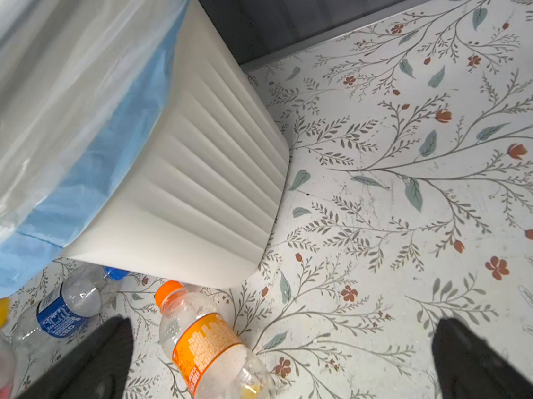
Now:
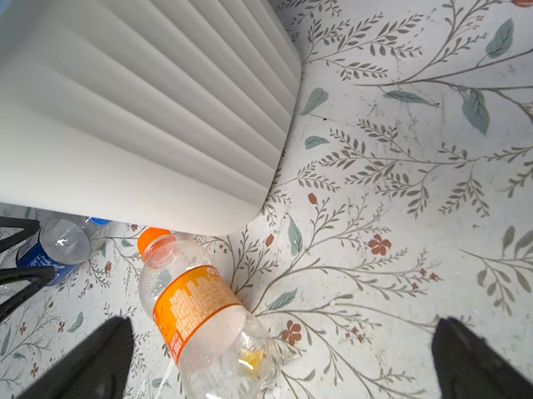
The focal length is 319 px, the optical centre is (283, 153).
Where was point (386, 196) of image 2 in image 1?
[353, 256]
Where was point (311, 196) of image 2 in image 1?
[298, 255]
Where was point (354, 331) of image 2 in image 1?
[331, 362]
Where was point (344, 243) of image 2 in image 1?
[323, 292]
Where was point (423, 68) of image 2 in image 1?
[378, 160]
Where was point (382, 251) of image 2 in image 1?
[351, 298]
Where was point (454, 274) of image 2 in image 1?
[401, 314]
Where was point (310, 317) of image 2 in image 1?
[297, 353]
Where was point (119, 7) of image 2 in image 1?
[185, 139]
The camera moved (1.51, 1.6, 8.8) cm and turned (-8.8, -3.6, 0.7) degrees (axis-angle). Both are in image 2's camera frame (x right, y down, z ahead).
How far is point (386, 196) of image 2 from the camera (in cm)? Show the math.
In image 1: (353, 256)
Lens distortion: small, but non-square pixels can throw off triangulation
Depth by eye ≈ 23.6 cm
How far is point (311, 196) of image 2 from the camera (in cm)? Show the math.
In image 1: (298, 255)
Lens distortion: small, but non-square pixels can throw off triangulation
Depth by eye ≈ 26.6 cm
